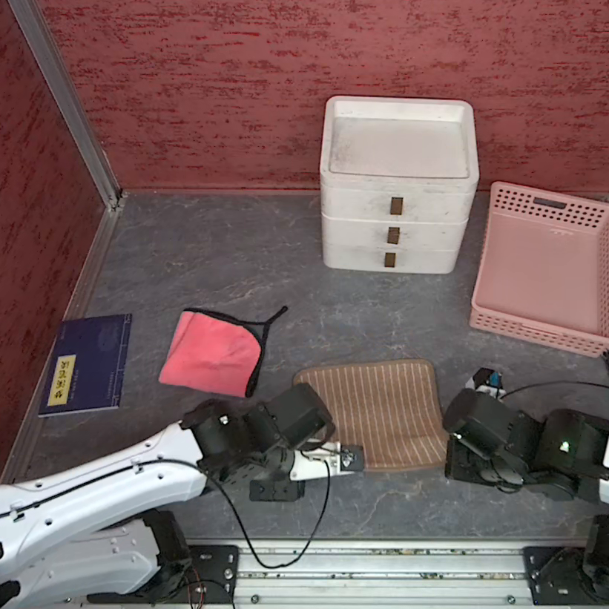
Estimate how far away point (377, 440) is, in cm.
86.6
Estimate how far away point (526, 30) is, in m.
0.957
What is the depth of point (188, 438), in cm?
53.6
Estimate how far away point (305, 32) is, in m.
0.958
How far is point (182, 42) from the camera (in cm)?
98.0
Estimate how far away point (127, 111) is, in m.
1.104
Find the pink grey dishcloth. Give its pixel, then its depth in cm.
(210, 352), 95.7 cm
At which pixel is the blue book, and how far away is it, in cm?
(87, 372), 94.3 cm
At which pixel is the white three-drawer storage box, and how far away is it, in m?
(399, 176), 0.915 m
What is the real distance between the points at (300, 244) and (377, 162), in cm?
29.4
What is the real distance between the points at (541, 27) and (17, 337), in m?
1.070
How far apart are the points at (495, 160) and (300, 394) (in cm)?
78.9
